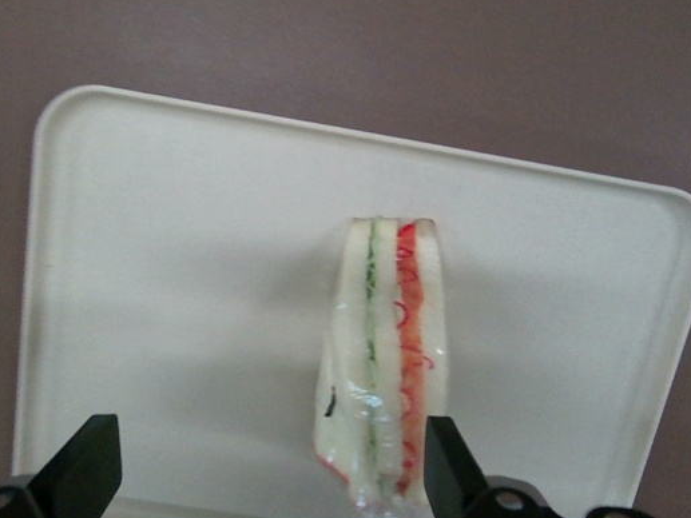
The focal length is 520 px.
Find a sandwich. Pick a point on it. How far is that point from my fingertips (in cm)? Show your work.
Where the fingertips would meet: at (276, 422), depth ≈ 16.3 cm
Sandwich: at (385, 358), depth ≈ 25.8 cm
Ahead = object depth − fingertip depth = 25.8 − 16.3 = 9.5 cm
Right of the fingertips ≈ 4.7 cm
Down from the fingertips ≈ -0.2 cm
Straight-line distance = √(ahead² + right² + down²) = √(9.5² + 4.7² + (-0.2)²) = 10.6 cm
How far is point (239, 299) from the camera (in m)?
0.302
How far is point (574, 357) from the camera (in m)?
0.310
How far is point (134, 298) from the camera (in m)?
0.301
